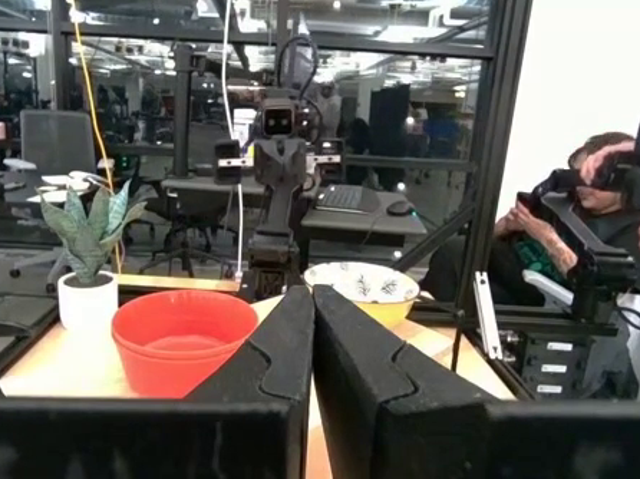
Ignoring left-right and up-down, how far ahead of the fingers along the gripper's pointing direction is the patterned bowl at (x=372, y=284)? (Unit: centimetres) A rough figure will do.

Projected onto the approach axis, the distance from the fingertips to the patterned bowl at (x=372, y=284) comes to 38 centimetres.

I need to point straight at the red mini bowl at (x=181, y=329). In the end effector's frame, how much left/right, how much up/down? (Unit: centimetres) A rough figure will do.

Aligning the claw with the red mini bowl at (x=181, y=329) in the end effector's frame takes 10 centimetres left and 19 centimetres down.

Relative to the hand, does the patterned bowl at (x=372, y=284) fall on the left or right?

Aligning the TCP with the patterned bowl at (x=372, y=284) requires a shift to the right.

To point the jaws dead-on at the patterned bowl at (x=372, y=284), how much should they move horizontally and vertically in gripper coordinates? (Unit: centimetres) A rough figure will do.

To center the patterned bowl at (x=372, y=284) on the tool axis, the gripper moves 11 centimetres right and 19 centimetres down.

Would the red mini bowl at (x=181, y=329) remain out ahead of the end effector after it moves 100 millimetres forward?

Yes

